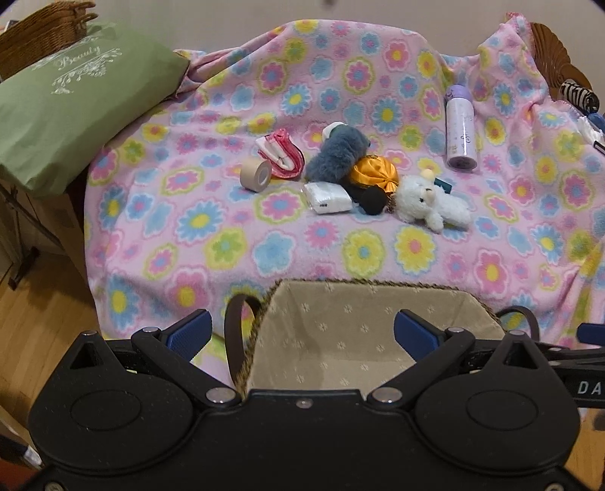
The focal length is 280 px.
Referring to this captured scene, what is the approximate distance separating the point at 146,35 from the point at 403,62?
615mm

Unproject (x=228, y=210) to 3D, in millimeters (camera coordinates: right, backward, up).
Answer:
(-102, -365, 47)

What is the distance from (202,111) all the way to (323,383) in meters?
0.54

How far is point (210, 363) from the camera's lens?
28.7 cm

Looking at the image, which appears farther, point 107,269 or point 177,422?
point 107,269

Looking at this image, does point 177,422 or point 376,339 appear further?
point 376,339

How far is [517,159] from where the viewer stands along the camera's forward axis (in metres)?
0.43

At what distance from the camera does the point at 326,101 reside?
511 millimetres

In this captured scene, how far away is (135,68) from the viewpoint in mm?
385

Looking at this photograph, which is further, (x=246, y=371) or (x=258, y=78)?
(x=258, y=78)

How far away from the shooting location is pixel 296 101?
516 mm

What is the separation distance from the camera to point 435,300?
0.29m

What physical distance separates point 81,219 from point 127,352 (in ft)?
1.52

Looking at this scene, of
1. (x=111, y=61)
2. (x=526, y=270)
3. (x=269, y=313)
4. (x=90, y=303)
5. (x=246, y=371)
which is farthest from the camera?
(x=90, y=303)

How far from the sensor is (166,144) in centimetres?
45.4

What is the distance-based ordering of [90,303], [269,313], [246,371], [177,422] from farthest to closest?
[90,303] > [269,313] > [246,371] > [177,422]

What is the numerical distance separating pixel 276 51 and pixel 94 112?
0.37 m

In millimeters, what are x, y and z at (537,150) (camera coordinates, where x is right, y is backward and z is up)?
(437, -373, 179)

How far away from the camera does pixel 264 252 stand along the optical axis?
12.58 inches

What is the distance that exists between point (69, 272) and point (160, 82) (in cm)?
109.7

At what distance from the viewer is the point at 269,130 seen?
1.729 feet

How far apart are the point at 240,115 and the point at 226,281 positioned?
1.279ft

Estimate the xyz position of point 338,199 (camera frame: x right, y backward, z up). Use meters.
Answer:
(0.042, -0.355, 0.059)
